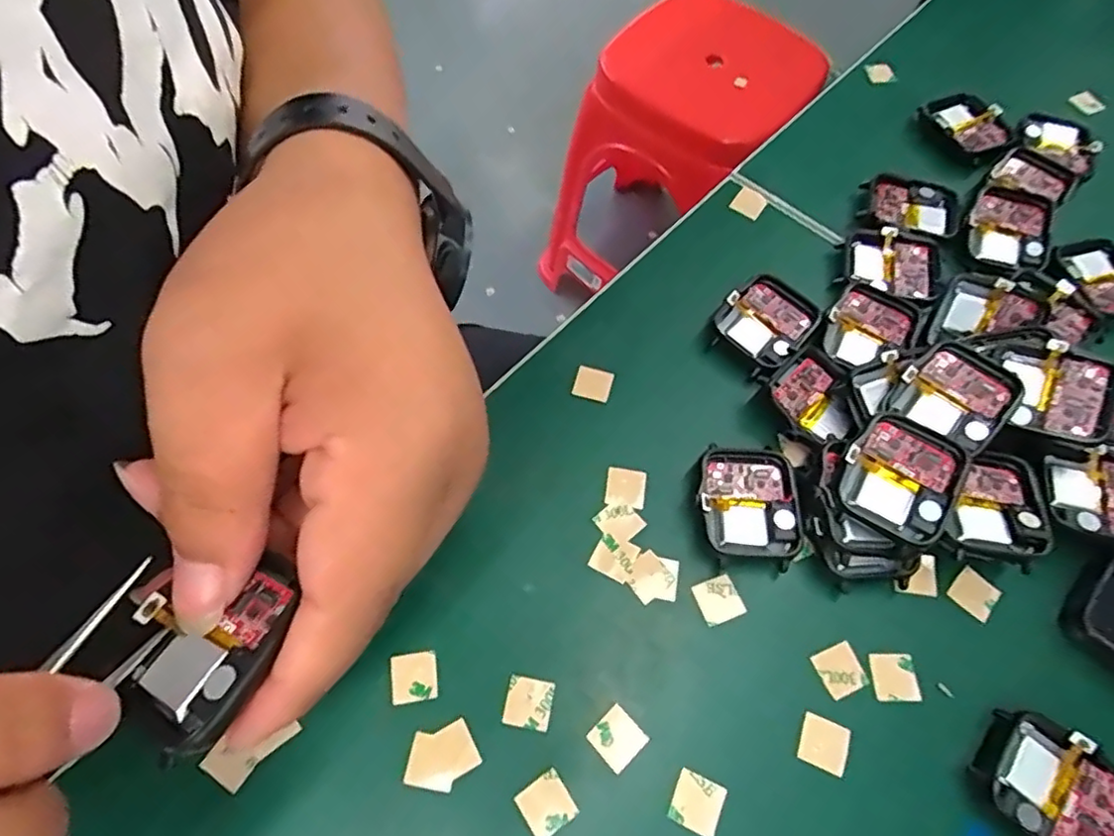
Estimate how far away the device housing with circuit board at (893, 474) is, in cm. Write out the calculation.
Opposite edges: (842, 452), (951, 507)
Actual size ≈ 4.4 cm
Apparent size = √((951 - 842)² + (507 - 452)²) = 122 px
Focal length ≈ 630 px
Distance = focal length · actual size / apparent size = 630 · 4.4 / 122 = 22.7 cm
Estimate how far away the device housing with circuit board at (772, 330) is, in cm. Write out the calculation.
Opposite edges: (754, 375), (819, 310)
Actual size ≈ 4.1 cm
Apparent size = √((819 - 754)² + (375 - 310)²) = 92 px
Distance = focal length · actual size / apparent size = 630 · 4.1 / 92 = 28.1 cm
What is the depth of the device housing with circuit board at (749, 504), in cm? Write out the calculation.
Opposite edges: (749, 449), (749, 557)
Actual size ≈ 4.2 cm
Apparent size = 557 - 449 = 108 px
Distance = focal length · actual size / apparent size = 630 · 4.2 / 108 = 24.5 cm
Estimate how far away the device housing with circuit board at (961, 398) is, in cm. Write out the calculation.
Opposite edges: (905, 369), (1005, 421)
Actual size ≈ 4.4 cm
Apparent size = √((1005 - 905)² + (421 - 369)²) = 113 px
Distance = focal length · actual size / apparent size = 630 · 4.4 / 113 = 24.5 cm
